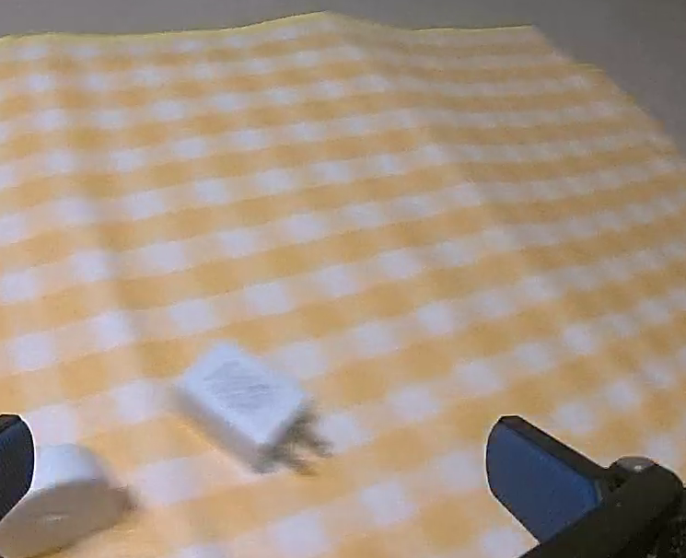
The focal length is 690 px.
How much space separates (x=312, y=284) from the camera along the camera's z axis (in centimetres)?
35.0

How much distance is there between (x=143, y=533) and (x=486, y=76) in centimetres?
46.6

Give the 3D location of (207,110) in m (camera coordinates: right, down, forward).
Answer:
(-0.086, -0.109, 0.427)

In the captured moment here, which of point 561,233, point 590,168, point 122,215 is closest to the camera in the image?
point 122,215

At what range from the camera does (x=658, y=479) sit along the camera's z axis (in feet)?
0.307

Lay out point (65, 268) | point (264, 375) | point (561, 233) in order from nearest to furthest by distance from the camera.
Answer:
point (264, 375), point (65, 268), point (561, 233)

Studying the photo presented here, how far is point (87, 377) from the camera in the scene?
0.281m

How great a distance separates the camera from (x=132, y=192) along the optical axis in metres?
0.361

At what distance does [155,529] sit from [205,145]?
23.9cm

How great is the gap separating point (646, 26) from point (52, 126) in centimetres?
75.0

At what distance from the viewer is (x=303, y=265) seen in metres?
0.357

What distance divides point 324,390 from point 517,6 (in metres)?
0.572

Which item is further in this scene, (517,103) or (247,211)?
(517,103)

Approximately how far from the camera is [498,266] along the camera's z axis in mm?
393

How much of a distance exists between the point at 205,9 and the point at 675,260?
0.414 m

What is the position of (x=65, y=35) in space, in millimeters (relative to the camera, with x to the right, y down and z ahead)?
(-195, -175, 443)

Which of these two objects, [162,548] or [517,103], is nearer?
[162,548]

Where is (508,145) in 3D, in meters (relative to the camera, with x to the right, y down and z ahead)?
(0.125, -0.099, 0.499)

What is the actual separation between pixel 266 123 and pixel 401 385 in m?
0.201

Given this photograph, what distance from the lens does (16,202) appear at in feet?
1.096

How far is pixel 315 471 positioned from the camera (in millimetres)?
278

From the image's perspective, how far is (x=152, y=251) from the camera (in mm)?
338
